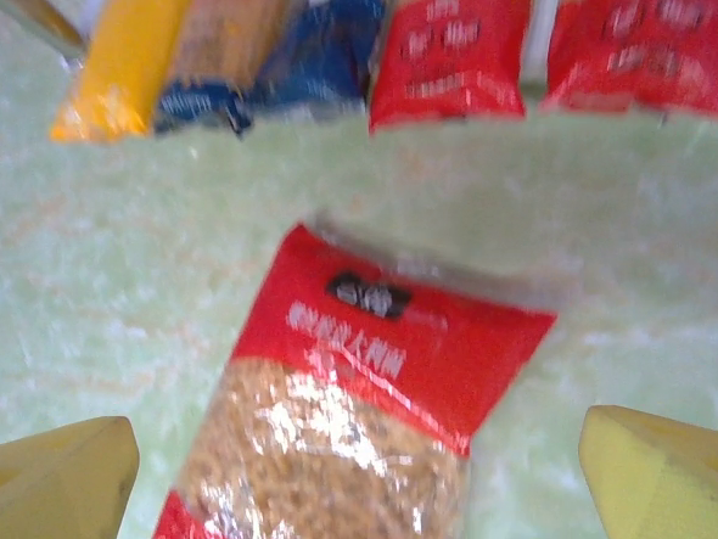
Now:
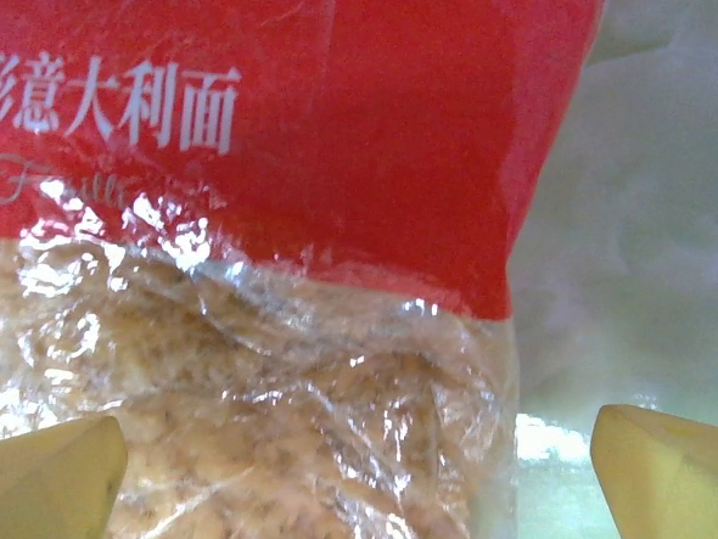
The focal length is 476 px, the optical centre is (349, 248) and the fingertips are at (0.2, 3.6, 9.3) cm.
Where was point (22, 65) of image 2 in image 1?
[335, 322]
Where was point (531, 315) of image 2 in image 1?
[484, 477]
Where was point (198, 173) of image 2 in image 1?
[386, 380]
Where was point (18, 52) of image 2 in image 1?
[336, 318]
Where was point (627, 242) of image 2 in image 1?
[531, 458]
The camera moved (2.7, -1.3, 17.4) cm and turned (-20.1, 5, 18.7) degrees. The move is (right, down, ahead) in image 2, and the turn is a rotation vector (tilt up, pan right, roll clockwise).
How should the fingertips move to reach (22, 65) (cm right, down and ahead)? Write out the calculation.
In image 1: (335, 322)
Lens distortion: small
With the camera's turn undone = (335, 322) rotated by (20.1, -5, -18.7) degrees = (291, 164)
Disparity in x = 291 - 22 = 269 px
Pixels from centre = 291 - 349 = -58 px
Depth = (focal length * move right - pixels from centre * move ahead) / disparity = (476 * 2.7 - (-58) * 17.4) / 269 = (1285.2 - (-1009.2)) / 269 = 2294.4 / 269 = 8.5 cm
Right of the camera ≈ -6.0 cm
Down from the camera ≈ -3.4 cm
From the fingertips = (right, down, depth) - fingertips = (-6.0, -3.4, 8.5) - (0.2, 3.6, 9.3) = (-6.2, -7.0, -0.8) cm
Between the fingers? no
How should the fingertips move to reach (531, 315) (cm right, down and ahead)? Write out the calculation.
In image 1: (484, 477)
Lens distortion: too large to triangulate
Depth by eye ≈ 11.9 cm
Right of the camera = (x - centre x) * depth / focal length = (531 - 349) * 11.9 / 476 = 4.6 cm
Down from the camera = (y - centre y) * depth / focal length = (315 - 248) * 11.9 / 476 = 1.7 cm
From the fingertips = (right, down, depth) - fingertips = (4.6, 1.7, 11.9) - (0.2, 3.6, 9.3) = (4.4, -1.9, 2.6) cm
Between the fingers? no
